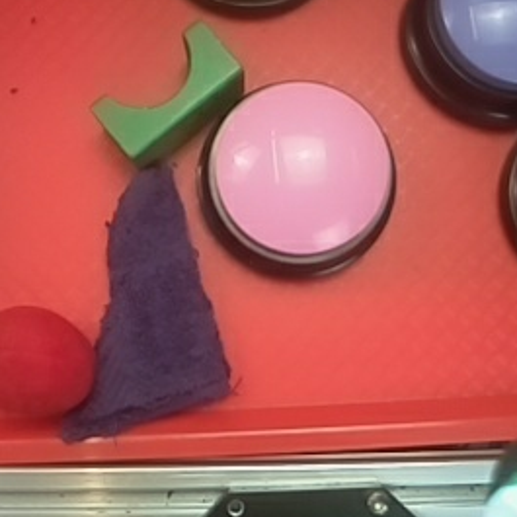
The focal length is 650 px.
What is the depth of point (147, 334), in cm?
26.9
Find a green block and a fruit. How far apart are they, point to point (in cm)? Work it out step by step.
Green block: at (178, 121), depth ≈ 25.6 cm
Fruit: at (28, 359), depth ≈ 24.2 cm
Difference across the image ≈ 10.9 cm
Depth difference = 25.6 - 24.2 = 1.4 cm
Total distance = sqrt(difference across the image^2 + depth difference^2) = sqrt(10.9^2 + 1.4^2) = 11.0 cm
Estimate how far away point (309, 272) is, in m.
0.272
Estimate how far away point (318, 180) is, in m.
0.256
